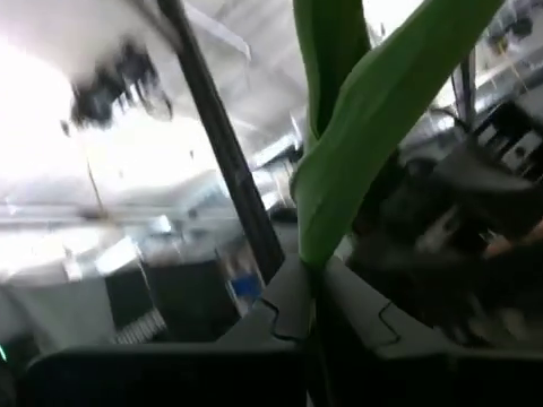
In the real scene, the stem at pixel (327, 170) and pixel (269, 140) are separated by 15 ft, point to point.
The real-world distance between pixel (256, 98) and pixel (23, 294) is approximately 8 ft.
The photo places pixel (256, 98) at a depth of 12 ft.
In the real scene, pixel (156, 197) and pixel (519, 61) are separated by 15 ft, point to point.
